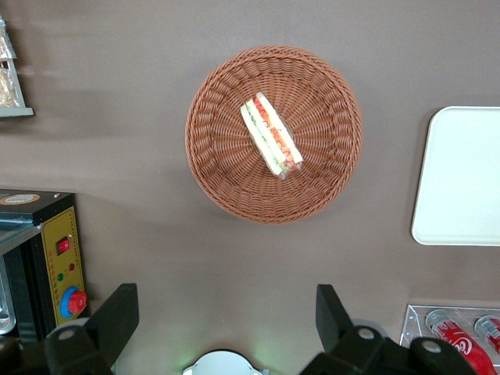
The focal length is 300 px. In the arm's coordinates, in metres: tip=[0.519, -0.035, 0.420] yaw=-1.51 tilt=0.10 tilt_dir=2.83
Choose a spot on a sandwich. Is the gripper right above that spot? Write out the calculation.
Sandwich: pixel (271, 135)
Spot straight below the gripper: (251, 164)
Offset right in the picture ≈ 0.034 m
Offset up in the picture ≈ 0.058 m
Picture right, in the arm's axes = (cos(yaw), sin(yaw)) = (cos(-1.51), sin(-1.51)) = (0.061, -0.998)
Picture up, in the arm's axes = (-sin(yaw), cos(yaw)) = (0.998, 0.061)
Move = offset right * picture right + offset up * picture up = 0.034 * (0.061, -0.998) + 0.058 * (0.998, 0.061) = (0.060, -0.030) m
Goal = tip + move = (0.519, -0.035) + (0.060, -0.030) = (0.579, -0.065) m
Length of the move = sqrt(0.060^2 + (-0.030)^2) = 0.067 m
Lined up (within 0.02 m)? 0.067 >= 0.02, so no
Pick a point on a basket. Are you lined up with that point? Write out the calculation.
Basket: pixel (215, 167)
Spot straight below the gripper: (251, 164)
Offset right in the picture ≈ -0.066 m
Offset up in the picture ≈ -0.005 m
Picture right, in the arm's axes = (cos(yaw), sin(yaw)) = (cos(-1.51), sin(-1.51)) = (0.061, -0.998)
Picture up, in the arm's axes = (-sin(yaw), cos(yaw)) = (0.998, 0.061)
Move = offset right * picture right + offset up * picture up = -0.066 * (0.061, -0.998) + (-0.005) * (0.998, 0.061) = (-0.009, 0.066) m
Goal = tip + move = (0.519, -0.035) + (-0.009, 0.066) = (0.510, 0.031) m
Length of the move = sqrt((-0.009)^2 + 0.066^2) = 0.067 m
Lined up (within 0.02 m)? 0.067 >= 0.02, so no
